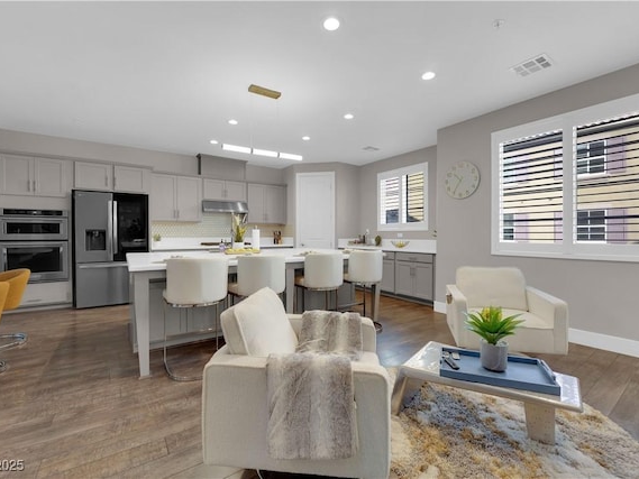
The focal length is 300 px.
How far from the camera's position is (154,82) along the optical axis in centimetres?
310

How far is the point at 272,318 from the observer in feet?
5.48

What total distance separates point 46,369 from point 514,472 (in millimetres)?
3460

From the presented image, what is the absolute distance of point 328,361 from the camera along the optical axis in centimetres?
122

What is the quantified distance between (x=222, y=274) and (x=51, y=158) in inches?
158

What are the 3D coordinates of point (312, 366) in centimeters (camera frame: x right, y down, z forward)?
(-3, 51, 122)

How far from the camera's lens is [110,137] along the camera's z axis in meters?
4.82

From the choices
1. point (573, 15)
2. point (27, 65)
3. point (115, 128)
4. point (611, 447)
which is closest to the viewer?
point (611, 447)

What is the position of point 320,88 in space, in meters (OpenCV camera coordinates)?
(0.01, -1.64, 3.25)

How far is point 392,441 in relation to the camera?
1.67 metres

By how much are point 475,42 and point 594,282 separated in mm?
2641

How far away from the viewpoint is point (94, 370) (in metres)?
2.57

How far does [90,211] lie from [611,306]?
6725 mm

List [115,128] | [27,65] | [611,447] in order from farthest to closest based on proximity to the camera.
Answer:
[115,128] → [27,65] → [611,447]

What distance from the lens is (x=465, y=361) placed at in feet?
5.84

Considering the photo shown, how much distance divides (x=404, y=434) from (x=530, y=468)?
60 cm

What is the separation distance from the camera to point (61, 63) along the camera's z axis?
2748 millimetres

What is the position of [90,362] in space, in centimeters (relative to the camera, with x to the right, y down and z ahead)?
(-206, 111, 272)

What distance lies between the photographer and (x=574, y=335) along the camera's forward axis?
3.20m

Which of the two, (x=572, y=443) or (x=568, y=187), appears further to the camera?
(x=568, y=187)

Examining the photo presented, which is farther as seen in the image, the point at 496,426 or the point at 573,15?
the point at 573,15

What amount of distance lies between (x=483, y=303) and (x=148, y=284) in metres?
3.05

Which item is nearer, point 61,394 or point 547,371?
point 547,371
